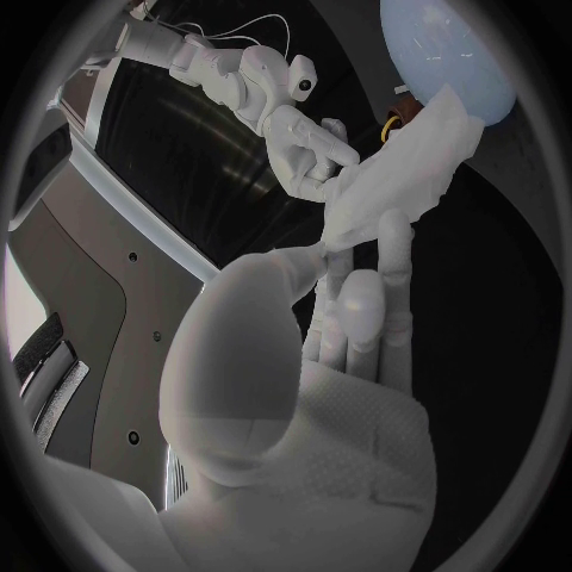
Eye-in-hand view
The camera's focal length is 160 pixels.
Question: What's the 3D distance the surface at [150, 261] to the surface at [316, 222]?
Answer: 49.6 inches

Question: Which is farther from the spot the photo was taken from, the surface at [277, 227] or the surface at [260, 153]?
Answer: the surface at [277, 227]

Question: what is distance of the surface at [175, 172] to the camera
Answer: 37.9 inches

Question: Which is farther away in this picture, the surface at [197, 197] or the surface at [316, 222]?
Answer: the surface at [197, 197]

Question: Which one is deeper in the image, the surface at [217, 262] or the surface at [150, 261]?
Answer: the surface at [217, 262]

